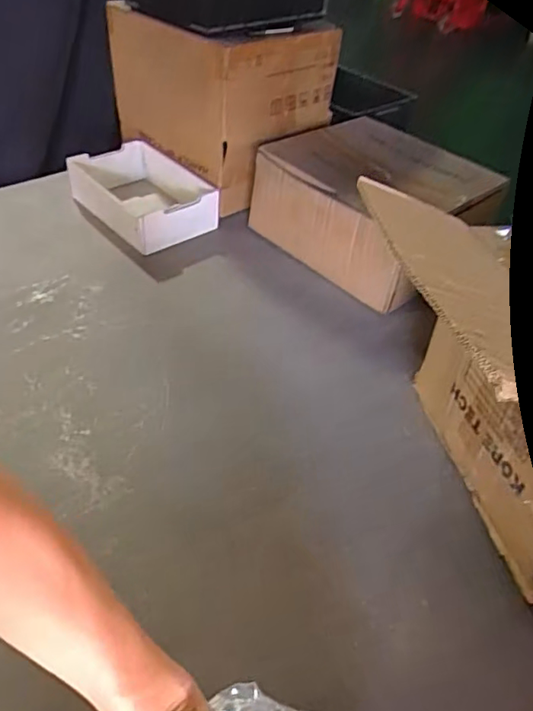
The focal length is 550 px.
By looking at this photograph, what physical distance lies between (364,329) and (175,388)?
0.35 meters

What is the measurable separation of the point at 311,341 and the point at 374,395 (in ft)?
0.50

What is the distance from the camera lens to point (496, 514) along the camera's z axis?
2.093ft

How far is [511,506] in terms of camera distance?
60.9cm

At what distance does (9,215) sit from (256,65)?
1.921 feet

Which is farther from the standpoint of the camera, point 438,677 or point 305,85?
point 305,85

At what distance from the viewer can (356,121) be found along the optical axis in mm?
1222

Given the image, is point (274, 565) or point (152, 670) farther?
point (274, 565)

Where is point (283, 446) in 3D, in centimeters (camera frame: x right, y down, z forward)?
(2.3, 12.0, 72.5)

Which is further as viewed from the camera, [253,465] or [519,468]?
[253,465]

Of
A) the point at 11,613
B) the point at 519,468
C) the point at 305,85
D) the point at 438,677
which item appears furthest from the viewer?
the point at 305,85

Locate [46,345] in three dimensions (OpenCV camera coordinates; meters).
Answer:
(-0.340, -0.015, 0.852)

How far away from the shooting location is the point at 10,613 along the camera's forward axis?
1.035 ft

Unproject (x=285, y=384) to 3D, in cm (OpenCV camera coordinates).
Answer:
(2.8, 4.2, 81.2)

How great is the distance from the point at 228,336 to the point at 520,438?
0.47 meters

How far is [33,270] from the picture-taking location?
111.6 centimetres

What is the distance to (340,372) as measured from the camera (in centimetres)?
85.6

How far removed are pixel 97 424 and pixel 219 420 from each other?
16.5 cm

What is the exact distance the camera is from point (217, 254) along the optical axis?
3.613 ft

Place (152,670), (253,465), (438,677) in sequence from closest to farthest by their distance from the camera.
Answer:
(152,670)
(438,677)
(253,465)

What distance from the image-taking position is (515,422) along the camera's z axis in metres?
0.59

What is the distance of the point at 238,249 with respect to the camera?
1.12 metres

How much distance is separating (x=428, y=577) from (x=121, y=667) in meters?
0.40
